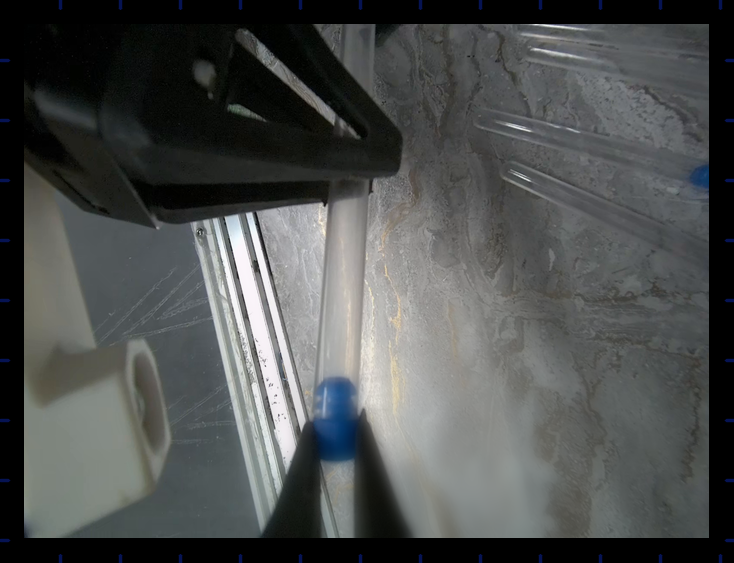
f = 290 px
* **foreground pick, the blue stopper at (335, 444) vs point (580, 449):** The blue stopper at (335, 444)
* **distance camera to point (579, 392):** 219 mm
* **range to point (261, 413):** 297 mm
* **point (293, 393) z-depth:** 287 mm
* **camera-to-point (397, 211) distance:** 258 mm
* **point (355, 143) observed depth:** 94 mm
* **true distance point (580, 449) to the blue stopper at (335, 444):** 218 mm
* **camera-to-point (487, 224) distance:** 237 mm
